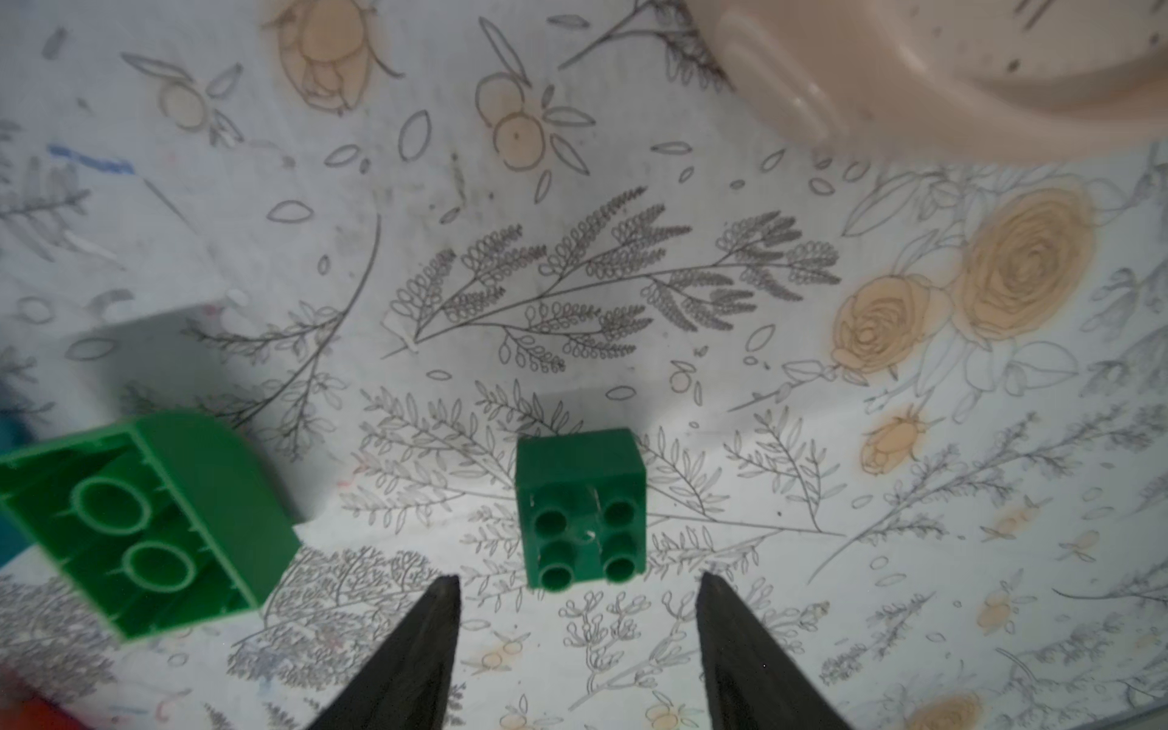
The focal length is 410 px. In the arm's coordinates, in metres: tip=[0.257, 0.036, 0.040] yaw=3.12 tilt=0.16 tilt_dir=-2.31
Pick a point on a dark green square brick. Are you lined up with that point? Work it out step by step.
Dark green square brick: at (581, 510)
Going straight down, the gripper lands at: (577, 569)
Offset right in the picture: about 0.002 m
Offset up in the picture: about 0.017 m
Picture right, in the arm's axes = (cos(yaw), sin(yaw)) = (cos(3.12), sin(3.12)) = (-1.000, 0.022)
Picture up, in the arm's axes = (-sin(yaw), cos(yaw)) = (-0.022, -1.000)
Move = offset right * picture right + offset up * picture up = 0.002 * (-1.000, 0.022) + 0.017 * (-0.022, -1.000) = (-0.002, -0.017) m
Goal = tip + move = (0.257, 0.036) + (-0.002, -0.017) = (0.255, 0.019) m
Distance to move = sqrt((-0.002)^2 + (-0.017)^2) = 0.017 m
Lined up (within 0.02 m)? 0.017 < 0.02, so yes
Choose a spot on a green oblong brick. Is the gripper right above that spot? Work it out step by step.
Green oblong brick: at (146, 524)
Going straight down, the gripper lands at: (577, 569)
Offset right in the picture: about -0.090 m
Offset up in the picture: about 0.021 m
Picture right, in the arm's axes = (cos(yaw), sin(yaw)) = (cos(3.12), sin(3.12)) = (-1.000, 0.022)
Picture up, in the arm's axes = (-sin(yaw), cos(yaw)) = (-0.022, -1.000)
Move = offset right * picture right + offset up * picture up = -0.090 * (-1.000, 0.022) + 0.021 * (-0.022, -1.000) = (0.090, -0.023) m
Goal = tip + move = (0.257, 0.036) + (0.090, -0.023) = (0.347, 0.013) m
Distance to move = sqrt(0.090^2 + (-0.023)^2) = 0.093 m
Lined up (within 0.02 m)? 0.093 >= 0.02, so no
